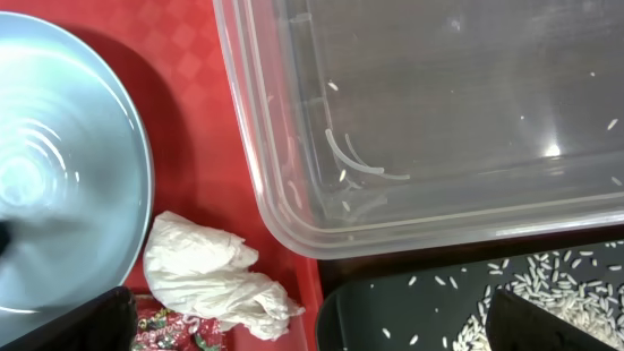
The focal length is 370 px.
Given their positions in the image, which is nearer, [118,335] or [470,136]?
[118,335]

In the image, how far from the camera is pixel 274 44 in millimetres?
202

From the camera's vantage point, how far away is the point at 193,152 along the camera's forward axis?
0.688 ft

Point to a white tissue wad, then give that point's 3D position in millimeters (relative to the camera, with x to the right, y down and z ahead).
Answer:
[214,274], at (-49, 50, 186)

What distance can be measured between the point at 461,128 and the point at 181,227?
0.512ft

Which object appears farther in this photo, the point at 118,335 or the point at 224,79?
the point at 224,79

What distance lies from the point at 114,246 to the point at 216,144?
83 mm

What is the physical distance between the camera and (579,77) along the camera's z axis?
194 millimetres

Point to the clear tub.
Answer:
(462, 104)

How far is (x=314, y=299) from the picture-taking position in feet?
0.654

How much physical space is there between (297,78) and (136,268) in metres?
0.143

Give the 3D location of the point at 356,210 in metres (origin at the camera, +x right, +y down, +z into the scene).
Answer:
(0.024, 0.019, 0.203)

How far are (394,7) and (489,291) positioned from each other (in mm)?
164

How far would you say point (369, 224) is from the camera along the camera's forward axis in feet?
0.665

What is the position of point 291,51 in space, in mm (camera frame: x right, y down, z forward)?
(-11, -69, 203)

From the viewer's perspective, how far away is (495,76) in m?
0.196

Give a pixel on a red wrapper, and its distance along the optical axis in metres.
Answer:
[173,340], 0.208 metres

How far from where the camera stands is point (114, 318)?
0.086 meters

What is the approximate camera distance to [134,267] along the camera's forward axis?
21.2 cm
